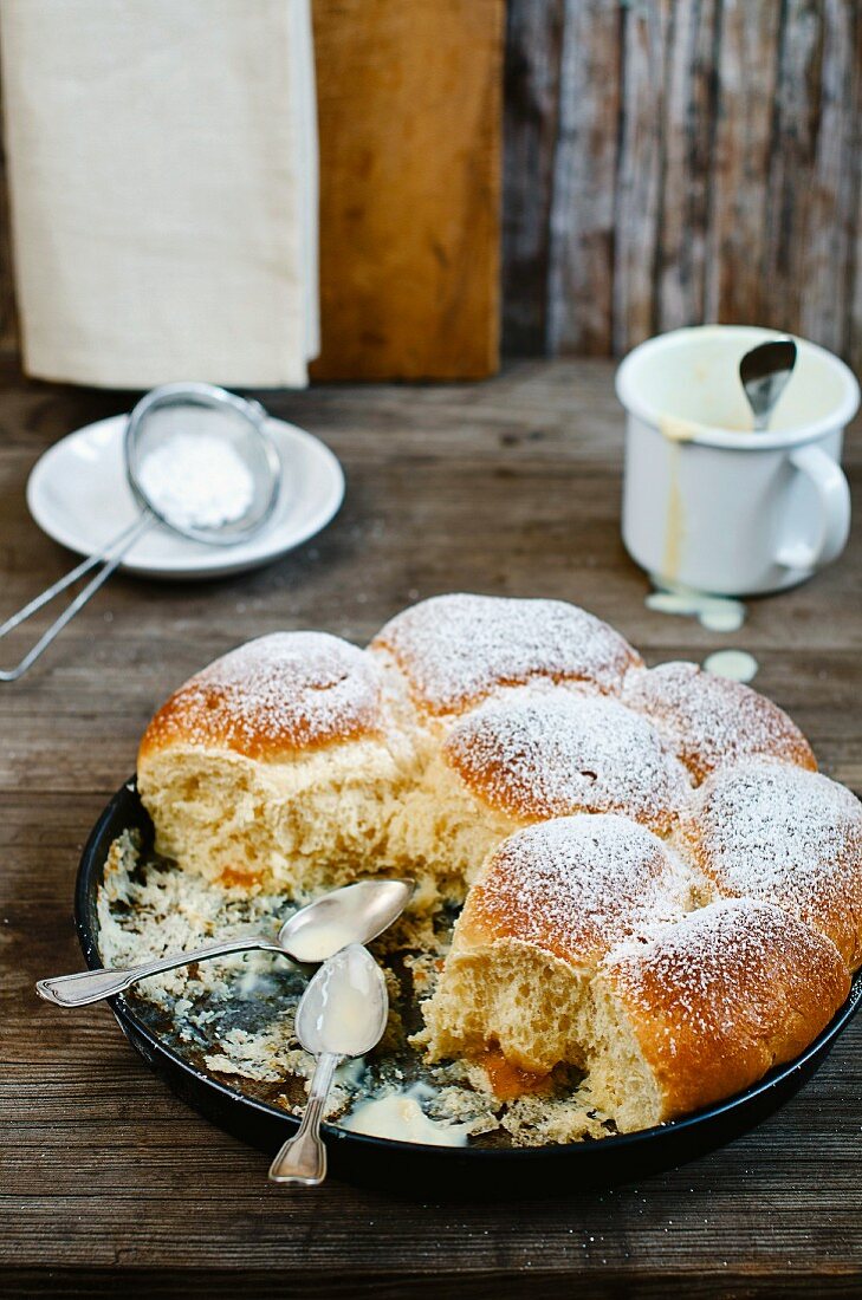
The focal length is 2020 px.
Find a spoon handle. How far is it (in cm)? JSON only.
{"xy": [125, 979], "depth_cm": 66.3}
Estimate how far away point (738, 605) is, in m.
0.950
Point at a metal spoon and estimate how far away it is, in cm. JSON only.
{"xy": [291, 940], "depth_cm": 71.0}
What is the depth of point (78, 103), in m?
1.046
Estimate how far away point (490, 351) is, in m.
1.171
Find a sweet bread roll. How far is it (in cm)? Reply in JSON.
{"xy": [548, 936], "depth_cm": 65.3}
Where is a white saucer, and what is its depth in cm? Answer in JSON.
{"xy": [108, 504], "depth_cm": 101.4}
